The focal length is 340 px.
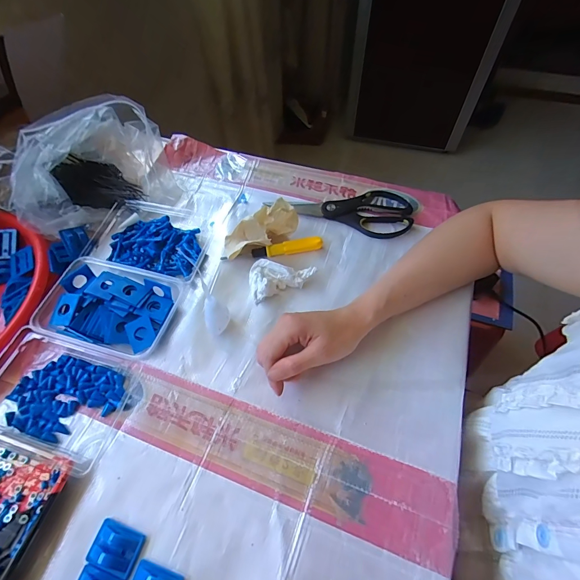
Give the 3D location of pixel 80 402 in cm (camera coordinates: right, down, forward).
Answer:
(-24.2, 12.9, 39.1)

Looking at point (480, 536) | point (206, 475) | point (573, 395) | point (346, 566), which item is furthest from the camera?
point (480, 536)

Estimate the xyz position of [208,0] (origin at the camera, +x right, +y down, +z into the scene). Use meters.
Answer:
(-0.270, -0.956, 1.080)

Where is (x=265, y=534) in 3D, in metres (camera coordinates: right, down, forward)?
(-0.023, 0.227, 0.328)

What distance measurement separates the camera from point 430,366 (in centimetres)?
41.5

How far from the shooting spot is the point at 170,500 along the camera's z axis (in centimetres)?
34.5

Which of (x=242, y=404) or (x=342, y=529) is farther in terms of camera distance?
(x=242, y=404)

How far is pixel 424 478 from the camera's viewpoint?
1.150ft

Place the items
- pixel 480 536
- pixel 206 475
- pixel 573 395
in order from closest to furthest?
pixel 573 395 → pixel 206 475 → pixel 480 536

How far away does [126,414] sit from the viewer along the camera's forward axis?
1.271 feet

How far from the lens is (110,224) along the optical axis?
51.3 centimetres

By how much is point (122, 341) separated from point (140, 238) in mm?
159

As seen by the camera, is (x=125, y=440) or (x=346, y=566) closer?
(x=346, y=566)

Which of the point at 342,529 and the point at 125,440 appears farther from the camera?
the point at 125,440

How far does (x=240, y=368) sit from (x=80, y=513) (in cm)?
20.7

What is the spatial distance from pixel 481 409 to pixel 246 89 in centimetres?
154.2

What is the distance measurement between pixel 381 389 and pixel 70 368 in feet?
1.212

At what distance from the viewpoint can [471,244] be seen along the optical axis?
417 mm

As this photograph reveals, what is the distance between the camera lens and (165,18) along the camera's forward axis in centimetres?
109.6

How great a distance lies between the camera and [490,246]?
414mm

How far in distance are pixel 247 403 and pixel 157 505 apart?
0.420 ft

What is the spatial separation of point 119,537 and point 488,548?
378 mm

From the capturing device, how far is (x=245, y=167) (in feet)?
1.943
